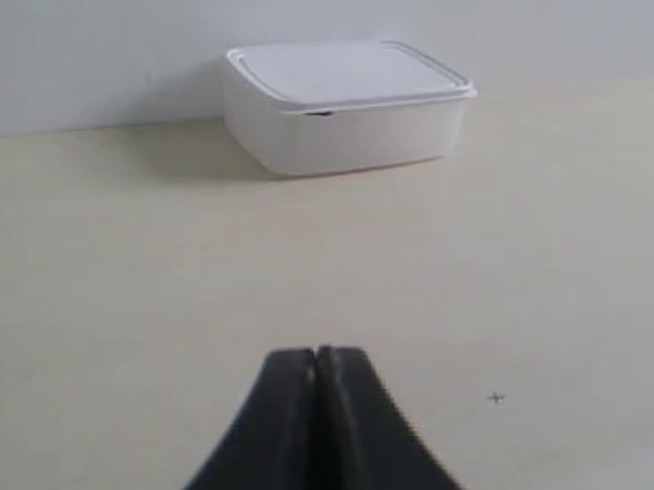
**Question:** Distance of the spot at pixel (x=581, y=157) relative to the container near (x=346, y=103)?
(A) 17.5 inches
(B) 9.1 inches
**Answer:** (B)

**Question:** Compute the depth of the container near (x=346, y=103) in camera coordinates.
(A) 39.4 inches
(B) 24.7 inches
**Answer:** (B)

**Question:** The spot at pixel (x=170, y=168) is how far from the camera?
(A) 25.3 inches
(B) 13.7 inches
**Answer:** (A)

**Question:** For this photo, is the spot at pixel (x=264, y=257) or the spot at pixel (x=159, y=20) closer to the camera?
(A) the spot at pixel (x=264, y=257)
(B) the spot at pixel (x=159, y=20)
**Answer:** (A)

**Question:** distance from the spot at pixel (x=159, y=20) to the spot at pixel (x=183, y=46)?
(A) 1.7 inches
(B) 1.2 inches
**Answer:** (B)

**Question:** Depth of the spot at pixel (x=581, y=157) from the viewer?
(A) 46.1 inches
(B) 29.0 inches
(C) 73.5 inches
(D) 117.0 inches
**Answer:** (B)

